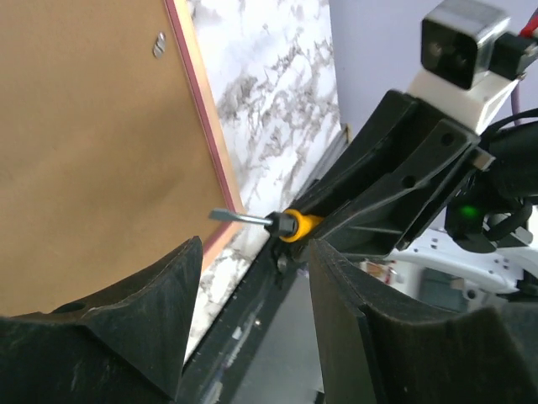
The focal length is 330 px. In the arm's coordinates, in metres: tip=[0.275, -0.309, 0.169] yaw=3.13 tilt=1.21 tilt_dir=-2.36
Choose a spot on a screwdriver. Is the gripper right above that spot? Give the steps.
Screwdriver: pixel (288, 225)
Going straight down, the gripper lands at: (75, 220)
Gap right in the image ~ 0.040 m
Gap up in the image ~ 0.002 m
Image right, in the arm's axes = (cos(yaw), sin(yaw)) = (cos(3.13), sin(3.13)) = (-1.000, 0.012)
Image up, in the arm's axes = (-sin(yaw), cos(yaw)) = (-0.012, -1.000)
Move = gap right * image right + gap up * image up = 0.040 * (-1.000, 0.012) + 0.002 * (-0.012, -1.000) = (-0.040, -0.002) m
Goal = tip + move = (0.275, -0.309) + (-0.040, -0.002) = (0.235, -0.311) m
Distance to move = sqrt((-0.040)**2 + (-0.002)**2) = 0.040 m
Lined up (within 0.02 m)? 0.040 >= 0.02, so no
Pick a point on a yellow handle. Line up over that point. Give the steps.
Yellow handle: pixel (307, 222)
Going straight down, the gripper lands at: (75, 220)
Gap right in the image ~ 0.057 m
Gap up in the image ~ 0.002 m
Image right, in the arm's axes = (cos(yaw), sin(yaw)) = (cos(3.13), sin(3.13)) = (-1.000, 0.012)
Image up, in the arm's axes = (-sin(yaw), cos(yaw)) = (-0.012, -1.000)
Move = gap right * image right + gap up * image up = 0.057 * (-1.000, 0.012) + 0.002 * (-0.012, -1.000) = (-0.057, -0.001) m
Goal = tip + move = (0.275, -0.309) + (-0.057, -0.001) = (0.218, -0.310) m
Distance to move = sqrt((-0.057)**2 + (-0.001)**2) = 0.057 m
Lined up before moving (within 0.02 m)? 0.057 >= 0.02, so no
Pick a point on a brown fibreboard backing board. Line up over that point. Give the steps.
Brown fibreboard backing board: pixel (109, 180)
Going straight down, the gripper lands at: (75, 220)
Gap right in the image ~ 0.026 m
Gap up in the image ~ 0.024 m
Image right, in the arm's axes = (cos(yaw), sin(yaw)) = (cos(3.13), sin(3.13)) = (-1.000, 0.012)
Image up, in the arm's axes = (-sin(yaw), cos(yaw)) = (-0.012, -1.000)
Move = gap right * image right + gap up * image up = 0.026 * (-1.000, 0.012) + 0.024 * (-0.012, -1.000) = (-0.026, -0.024) m
Goal = tip + move = (0.275, -0.309) + (-0.026, -0.024) = (0.249, -0.333) m
Distance to move = sqrt((-0.026)**2 + (-0.024)**2) = 0.035 m
Lined up before moving (within 0.02 m)? 0.035 >= 0.02, so no
